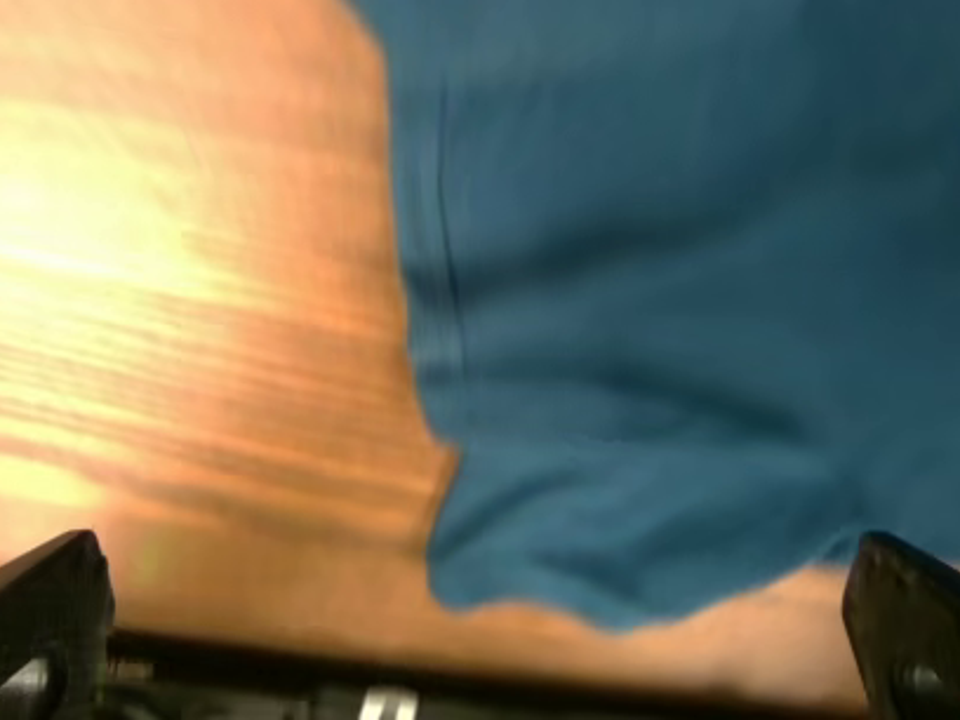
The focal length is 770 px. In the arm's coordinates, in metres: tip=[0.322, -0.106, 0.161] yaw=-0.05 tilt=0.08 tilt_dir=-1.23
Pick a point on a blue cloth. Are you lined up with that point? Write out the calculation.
Blue cloth: pixel (815, 109)
Where the gripper would land: (465, 131)
Offset right in the image: about 0.111 m
Offset up in the image: about 0.008 m
Image right, in the arm's axes = (cos(yaw), sin(yaw)) = (cos(-0.05), sin(-0.05)) = (0.999, -0.050)
Image up, in the arm's axes = (-sin(yaw), cos(yaw)) = (0.050, 0.999)
Move = offset right * image right + offset up * image up = 0.111 * (0.999, -0.050) + 0.008 * (0.050, 0.999) = (0.111, 0.002) m
Goal = tip + move = (0.322, -0.106) + (0.111, 0.002) = (0.433, -0.104) m
Distance to move = sqrt(0.111^2 + 0.002^2) = 0.111 m
Lined up (within 0.02 m)? 0.111 >= 0.02, so no
